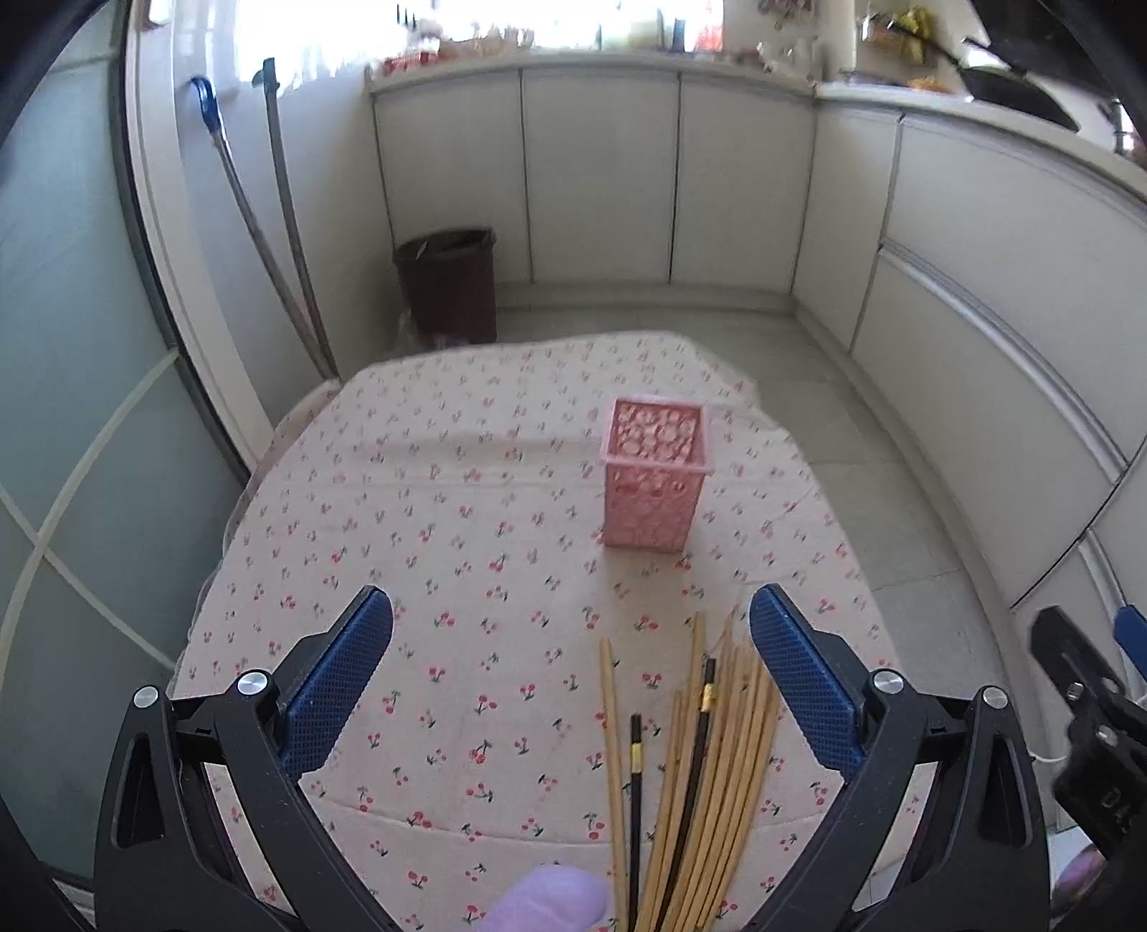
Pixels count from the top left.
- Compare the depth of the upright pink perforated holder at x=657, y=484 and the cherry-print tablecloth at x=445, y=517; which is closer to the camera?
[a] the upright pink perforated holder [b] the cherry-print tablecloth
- a
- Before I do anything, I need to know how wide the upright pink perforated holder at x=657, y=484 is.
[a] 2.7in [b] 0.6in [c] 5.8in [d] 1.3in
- a
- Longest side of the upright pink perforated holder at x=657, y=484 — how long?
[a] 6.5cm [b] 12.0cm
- b
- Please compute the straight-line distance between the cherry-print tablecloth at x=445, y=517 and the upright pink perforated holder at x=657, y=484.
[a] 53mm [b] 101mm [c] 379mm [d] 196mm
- d
